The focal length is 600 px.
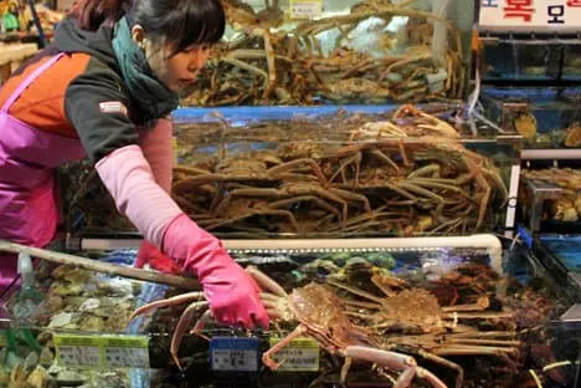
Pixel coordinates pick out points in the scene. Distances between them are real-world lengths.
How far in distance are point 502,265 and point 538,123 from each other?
1293 mm

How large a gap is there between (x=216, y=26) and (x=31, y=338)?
0.87m

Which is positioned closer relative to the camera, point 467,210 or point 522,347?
point 522,347

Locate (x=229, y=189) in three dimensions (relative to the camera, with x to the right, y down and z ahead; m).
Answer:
(-0.20, -0.01, 1.97)

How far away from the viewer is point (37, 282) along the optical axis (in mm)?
1590

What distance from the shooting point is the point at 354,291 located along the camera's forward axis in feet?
5.18

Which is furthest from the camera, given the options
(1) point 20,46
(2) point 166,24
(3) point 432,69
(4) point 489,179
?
(1) point 20,46

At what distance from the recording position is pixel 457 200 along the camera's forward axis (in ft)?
6.61

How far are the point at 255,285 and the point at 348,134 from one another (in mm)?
896

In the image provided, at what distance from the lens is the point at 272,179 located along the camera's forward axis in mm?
1972

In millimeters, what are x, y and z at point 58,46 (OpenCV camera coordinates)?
(-595, -378, 1498)

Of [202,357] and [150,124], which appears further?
[150,124]

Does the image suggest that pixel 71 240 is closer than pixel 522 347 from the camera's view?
No

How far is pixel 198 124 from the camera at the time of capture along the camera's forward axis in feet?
7.47

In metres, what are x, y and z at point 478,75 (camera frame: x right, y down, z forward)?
(0.84, -0.53, 2.71)

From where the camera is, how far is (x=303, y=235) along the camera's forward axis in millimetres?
1979

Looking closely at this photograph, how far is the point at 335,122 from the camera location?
232cm

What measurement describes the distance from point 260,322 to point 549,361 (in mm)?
729

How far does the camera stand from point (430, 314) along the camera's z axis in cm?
148

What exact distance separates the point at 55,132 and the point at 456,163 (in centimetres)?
126

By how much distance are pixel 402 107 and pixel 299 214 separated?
708 mm

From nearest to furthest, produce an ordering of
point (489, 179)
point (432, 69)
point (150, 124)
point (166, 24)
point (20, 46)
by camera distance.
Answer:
point (166, 24), point (150, 124), point (489, 179), point (432, 69), point (20, 46)

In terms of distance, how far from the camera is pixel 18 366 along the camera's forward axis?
1.47 m
